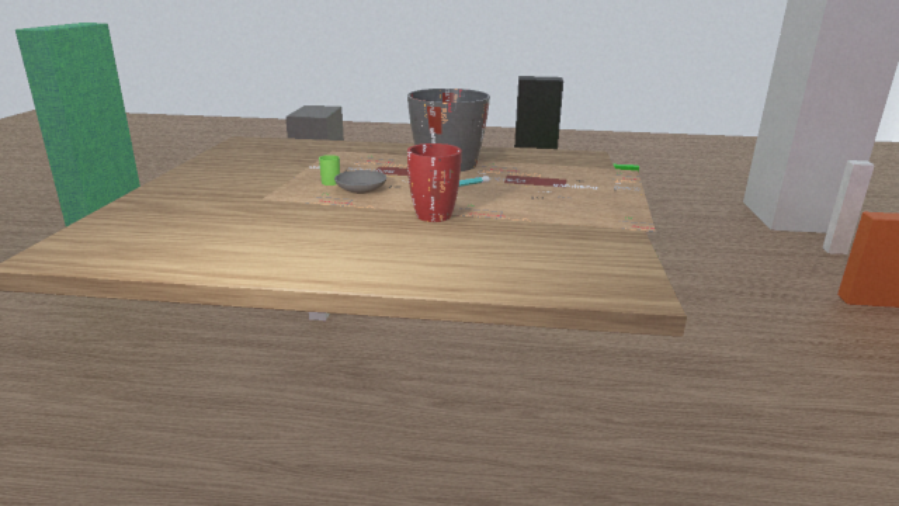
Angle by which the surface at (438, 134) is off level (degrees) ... 81°
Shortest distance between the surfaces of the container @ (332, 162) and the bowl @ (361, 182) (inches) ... 0.5 inches
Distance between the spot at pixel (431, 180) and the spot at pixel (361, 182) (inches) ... 9.1 inches
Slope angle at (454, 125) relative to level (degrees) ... 82°
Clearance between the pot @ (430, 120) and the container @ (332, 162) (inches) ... 6.2 inches
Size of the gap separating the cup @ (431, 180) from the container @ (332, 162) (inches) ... 7.5 inches
